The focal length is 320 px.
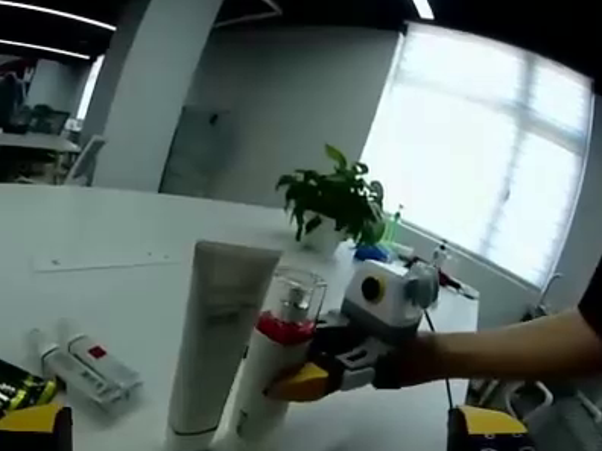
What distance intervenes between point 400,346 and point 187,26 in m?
3.286

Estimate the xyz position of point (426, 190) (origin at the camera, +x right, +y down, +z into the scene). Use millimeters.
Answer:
(994, -295, 2411)

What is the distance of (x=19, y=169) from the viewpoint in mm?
2379

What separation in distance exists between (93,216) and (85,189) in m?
0.320

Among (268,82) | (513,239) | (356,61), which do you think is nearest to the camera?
(513,239)

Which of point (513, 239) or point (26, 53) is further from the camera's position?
point (26, 53)

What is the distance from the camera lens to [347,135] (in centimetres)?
273.8

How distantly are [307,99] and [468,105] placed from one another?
1491 mm

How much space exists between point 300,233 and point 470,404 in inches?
77.28

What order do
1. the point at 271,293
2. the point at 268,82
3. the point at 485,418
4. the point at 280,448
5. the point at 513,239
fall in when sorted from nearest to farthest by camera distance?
the point at 485,418 < the point at 271,293 < the point at 280,448 < the point at 513,239 < the point at 268,82

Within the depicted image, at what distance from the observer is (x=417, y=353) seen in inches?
11.99

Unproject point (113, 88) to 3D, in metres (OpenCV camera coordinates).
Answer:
(-1.600, -1.282, 2.324)

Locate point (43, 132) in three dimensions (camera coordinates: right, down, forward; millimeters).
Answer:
(-2626, -1094, 2477)

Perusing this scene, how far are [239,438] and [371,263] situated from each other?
0.676ft

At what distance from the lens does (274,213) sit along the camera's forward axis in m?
1.613

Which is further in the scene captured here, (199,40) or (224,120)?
(224,120)

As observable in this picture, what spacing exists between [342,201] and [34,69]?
6.264 m

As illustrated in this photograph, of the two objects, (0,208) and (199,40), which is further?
(199,40)

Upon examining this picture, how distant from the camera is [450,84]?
7.538 feet

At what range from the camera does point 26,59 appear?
3.601m

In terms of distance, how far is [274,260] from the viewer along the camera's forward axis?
0.200 meters

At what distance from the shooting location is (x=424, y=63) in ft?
7.916

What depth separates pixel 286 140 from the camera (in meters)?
3.043
